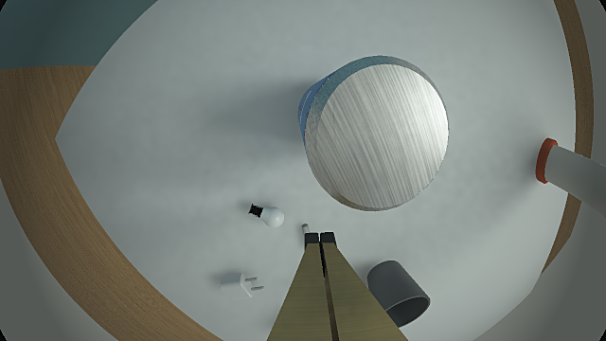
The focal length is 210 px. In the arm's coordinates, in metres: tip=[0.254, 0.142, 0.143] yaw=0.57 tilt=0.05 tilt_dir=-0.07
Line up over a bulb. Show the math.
Bulb: at (268, 215)
Where the gripper would land: (310, 191)
Error right in the image ≈ -0.043 m
Error up in the image ≈ -0.017 m
Image right, in the arm's axes = (cos(yaw), sin(yaw)) = (cos(0.57), sin(0.57)) = (0.842, 0.540)
Image up, in the arm's axes = (-sin(yaw), cos(yaw)) = (-0.540, 0.842)
Move = error right × image right + error up × image up = -0.043 × (0.842, 0.540) + (-0.017) × (-0.540, 0.842) = (-0.027, -0.038) m
New position = tip + move = (0.254, 0.142) + (-0.027, -0.038) = (0.227, 0.104) m
Distance to move = √((-0.027)² + (-0.038)²) = 0.047 m
Already lined up (within 0.02 m)? 0.047 ≥ 0.02, so no
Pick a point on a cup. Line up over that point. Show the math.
Cup: at (397, 290)
Where the gripper would land: (310, 191)
Error right in the image ≈ 0.095 m
Error up in the image ≈ -0.105 m
Image right, in the arm's axes = (cos(yaw), sin(yaw)) = (cos(0.57), sin(0.57)) = (0.842, 0.540)
Image up, in the arm's axes = (-sin(yaw), cos(yaw)) = (-0.540, 0.842)
Move = error right × image right + error up × image up = 0.095 × (0.842, 0.540) + (-0.105) × (-0.540, 0.842) = (0.137, -0.037) m
New position = tip + move = (0.254, 0.142) + (0.137, -0.037) = (0.391, 0.105) m
Distance to move = √(0.137² + (-0.037)²) = 0.142 m
Already lined up (within 0.02 m)? 0.142 ≥ 0.02, so no
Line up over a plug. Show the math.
Plug: at (239, 286)
Where the gripper would land: (310, 191)
Error right in the image ≈ -0.090 m
Error up in the image ≈ -0.120 m
Image right, in the arm's axes = (cos(yaw), sin(yaw)) = (cos(0.57), sin(0.57)) = (0.842, 0.540)
Image up, in the arm's axes = (-sin(yaw), cos(yaw)) = (-0.540, 0.842)
Move = error right × image right + error up × image up = -0.090 × (0.842, 0.540) + (-0.120) × (-0.540, 0.842) = (-0.011, -0.150) m
New position = tip + move = (0.254, 0.142) + (-0.011, -0.150) = (0.243, -0.008) m
Distance to move = √((-0.011)² + (-0.150)²) = 0.150 m
Already lined up (within 0.02 m)? 0.150 ≥ 0.02, so no
